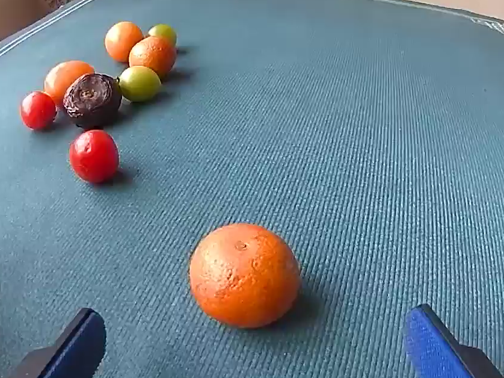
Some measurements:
the orange at pixel (244, 275) physical width:
1.5 in
real distance the lone red tomato at pixel (92, 156) to the dark wrinkled fruit at pixel (92, 100):
2.6 in
